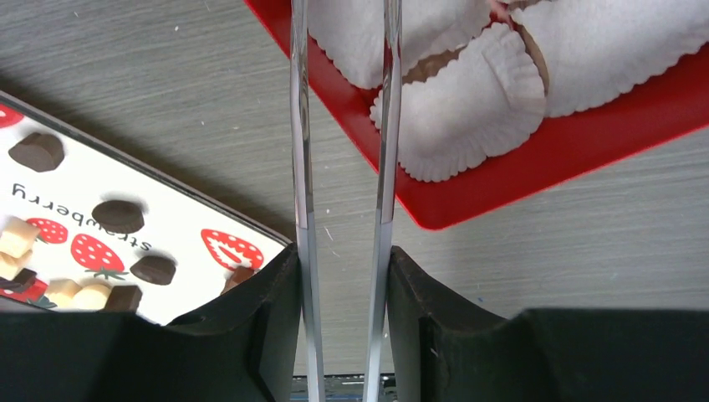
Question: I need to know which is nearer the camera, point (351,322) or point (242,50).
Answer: point (242,50)

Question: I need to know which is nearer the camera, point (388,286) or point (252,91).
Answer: point (388,286)

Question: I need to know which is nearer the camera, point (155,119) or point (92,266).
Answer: point (155,119)

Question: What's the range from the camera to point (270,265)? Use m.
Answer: 0.115

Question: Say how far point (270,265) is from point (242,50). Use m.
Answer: 0.141

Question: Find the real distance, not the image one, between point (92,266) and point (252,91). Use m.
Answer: 0.258

